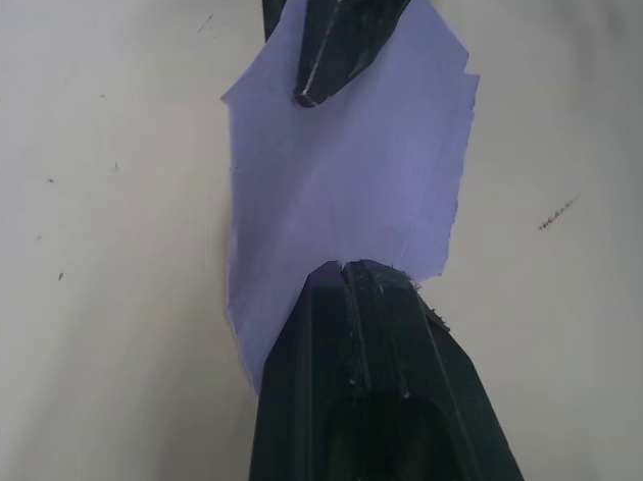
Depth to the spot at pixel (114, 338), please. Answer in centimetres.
Around 9.3 centimetres.

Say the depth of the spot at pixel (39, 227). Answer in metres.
Around 0.104 metres.

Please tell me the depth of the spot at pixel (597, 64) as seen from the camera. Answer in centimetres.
Around 14.2 centimetres.

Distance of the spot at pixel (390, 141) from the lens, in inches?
Around 4.5 inches.

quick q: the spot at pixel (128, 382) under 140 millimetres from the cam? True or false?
True.

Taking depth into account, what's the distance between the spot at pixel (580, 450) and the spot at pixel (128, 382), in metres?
Around 0.103 metres.

